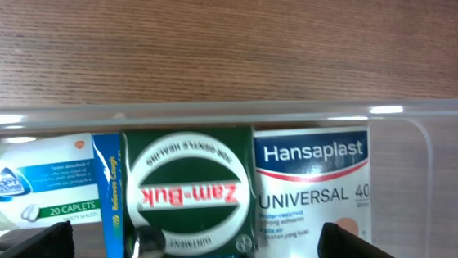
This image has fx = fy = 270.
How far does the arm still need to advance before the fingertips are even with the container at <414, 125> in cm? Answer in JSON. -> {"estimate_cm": 12.5}
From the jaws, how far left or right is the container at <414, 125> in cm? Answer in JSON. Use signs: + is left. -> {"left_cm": -17.5}
